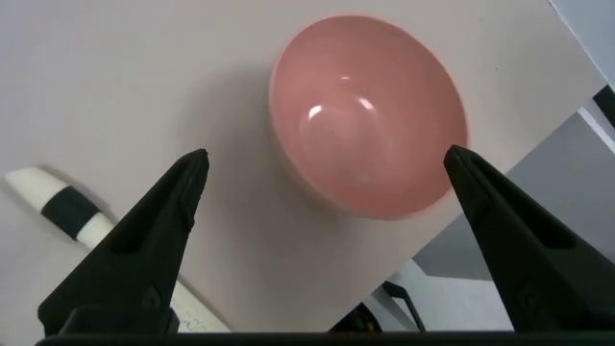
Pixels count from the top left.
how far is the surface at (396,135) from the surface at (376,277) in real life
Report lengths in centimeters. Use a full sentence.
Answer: Going straight from the surface at (376,277) to the surface at (396,135) covers 12.2 centimeters.
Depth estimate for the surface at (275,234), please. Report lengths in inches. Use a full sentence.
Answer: The z-distance from the camera to the surface at (275,234) is 9.8 inches.
